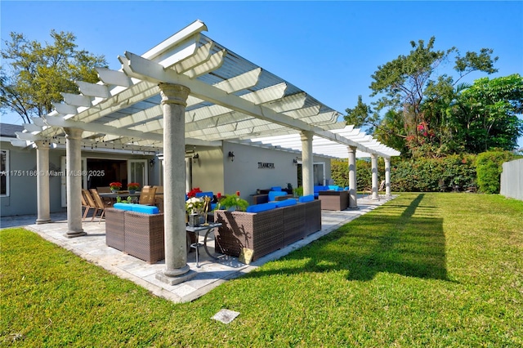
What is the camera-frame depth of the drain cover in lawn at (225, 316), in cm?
278.0
